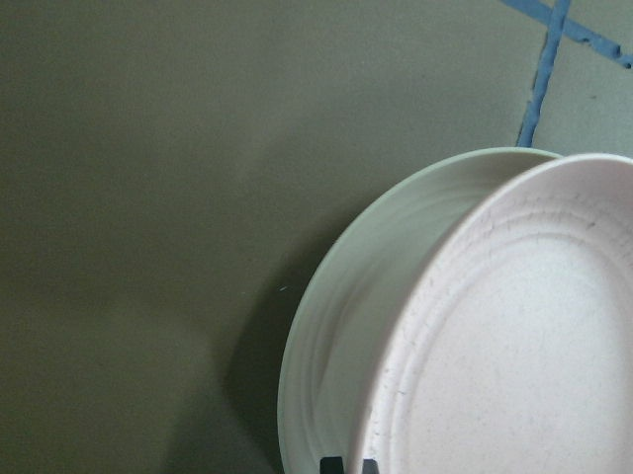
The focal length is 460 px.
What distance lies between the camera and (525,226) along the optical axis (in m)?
0.204

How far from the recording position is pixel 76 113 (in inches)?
7.22

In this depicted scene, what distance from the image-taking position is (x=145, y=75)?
0.190 meters

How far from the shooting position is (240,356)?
0.692 feet

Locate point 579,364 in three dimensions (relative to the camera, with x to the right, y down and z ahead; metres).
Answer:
(0.125, 0.060, 0.220)

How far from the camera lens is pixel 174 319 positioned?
0.201 metres

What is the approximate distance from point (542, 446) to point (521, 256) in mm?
88

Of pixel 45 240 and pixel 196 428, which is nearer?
pixel 45 240

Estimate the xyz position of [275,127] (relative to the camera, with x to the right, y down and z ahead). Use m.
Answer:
(-0.019, -0.051, 0.208)

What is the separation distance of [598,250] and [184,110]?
203 mm

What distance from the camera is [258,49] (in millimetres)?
203

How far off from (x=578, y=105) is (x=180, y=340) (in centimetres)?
24.6

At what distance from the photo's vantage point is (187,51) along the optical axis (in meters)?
0.194

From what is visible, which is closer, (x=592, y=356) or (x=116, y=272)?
(x=116, y=272)

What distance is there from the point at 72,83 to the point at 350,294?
0.482ft

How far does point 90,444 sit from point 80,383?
2.7 cm

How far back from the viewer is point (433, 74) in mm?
230

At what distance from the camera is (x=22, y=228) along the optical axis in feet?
0.594

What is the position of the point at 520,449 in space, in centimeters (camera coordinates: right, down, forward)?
(9.1, 9.4, 20.5)

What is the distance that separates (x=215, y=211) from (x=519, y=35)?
0.607 feet

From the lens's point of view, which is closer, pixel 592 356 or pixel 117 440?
pixel 117 440
